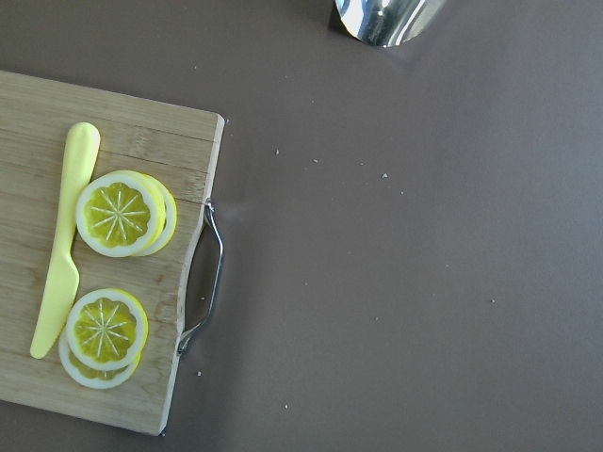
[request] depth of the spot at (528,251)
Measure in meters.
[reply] 0.321
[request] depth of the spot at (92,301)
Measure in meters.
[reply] 0.308
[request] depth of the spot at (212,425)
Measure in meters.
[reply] 0.334
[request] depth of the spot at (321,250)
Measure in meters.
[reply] 0.326
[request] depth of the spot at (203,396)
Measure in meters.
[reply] 0.334
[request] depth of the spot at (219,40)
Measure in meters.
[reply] 0.322
